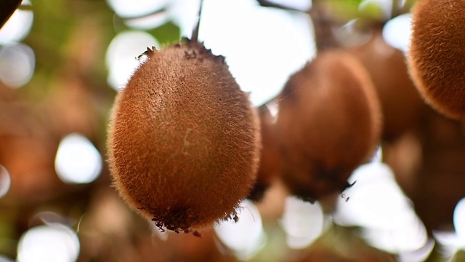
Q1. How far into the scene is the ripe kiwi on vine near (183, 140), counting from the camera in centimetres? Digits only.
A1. 28

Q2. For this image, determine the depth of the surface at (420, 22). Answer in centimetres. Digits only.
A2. 31

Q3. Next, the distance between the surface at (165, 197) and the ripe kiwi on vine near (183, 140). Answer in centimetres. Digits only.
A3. 2

